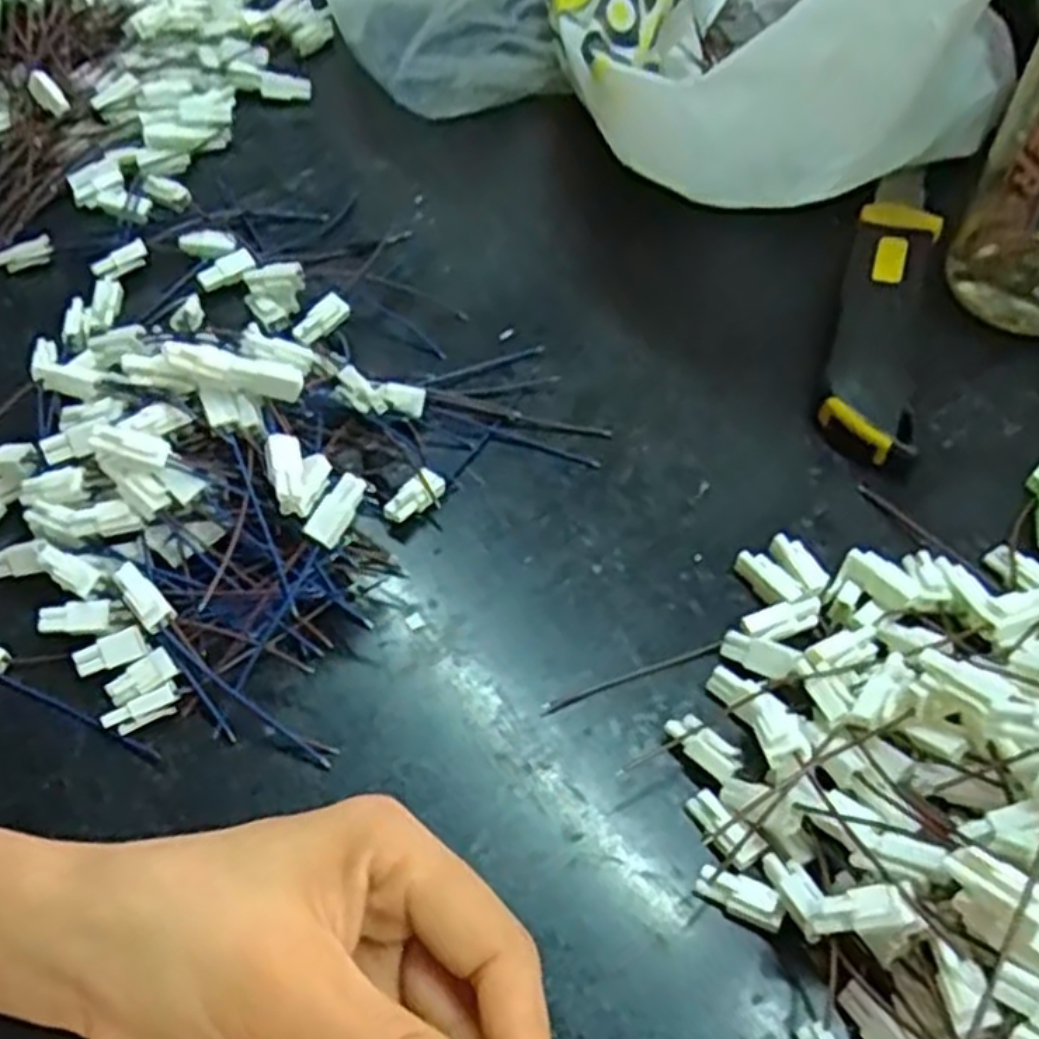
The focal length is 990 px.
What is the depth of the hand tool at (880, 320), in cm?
39.1
